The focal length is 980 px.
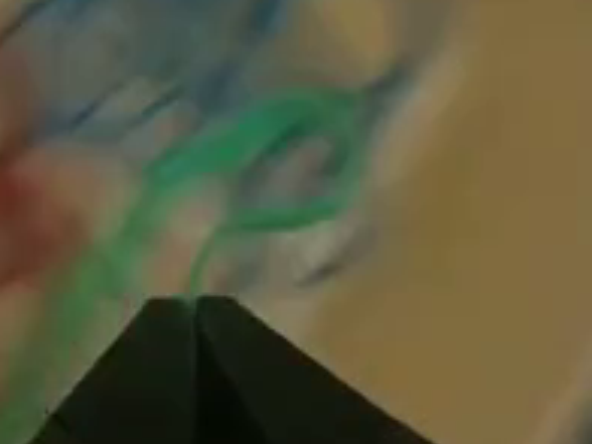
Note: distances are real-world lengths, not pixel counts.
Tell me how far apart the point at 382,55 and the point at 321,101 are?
0.020 m

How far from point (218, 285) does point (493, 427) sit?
6.9 centimetres

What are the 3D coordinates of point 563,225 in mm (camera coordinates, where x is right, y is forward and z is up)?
(53, 216, 0)

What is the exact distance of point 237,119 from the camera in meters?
0.232

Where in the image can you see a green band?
(167, 234)

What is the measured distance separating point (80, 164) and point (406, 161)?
83 millimetres

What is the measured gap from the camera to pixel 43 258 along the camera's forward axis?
0.700ft

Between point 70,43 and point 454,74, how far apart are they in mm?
99

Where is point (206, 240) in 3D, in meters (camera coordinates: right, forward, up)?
(-0.021, 0.230, -0.004)

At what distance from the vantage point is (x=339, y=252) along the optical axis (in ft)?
0.800

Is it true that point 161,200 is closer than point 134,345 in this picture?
No

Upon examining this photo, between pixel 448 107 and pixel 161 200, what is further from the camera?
pixel 448 107

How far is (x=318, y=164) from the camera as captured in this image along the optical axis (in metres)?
0.242

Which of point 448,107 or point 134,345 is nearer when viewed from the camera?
point 134,345

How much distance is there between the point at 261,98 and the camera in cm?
23.5

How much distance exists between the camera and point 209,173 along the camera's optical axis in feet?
0.754

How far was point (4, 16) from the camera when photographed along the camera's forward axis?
0.207 meters

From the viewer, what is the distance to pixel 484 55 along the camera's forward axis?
25.6cm
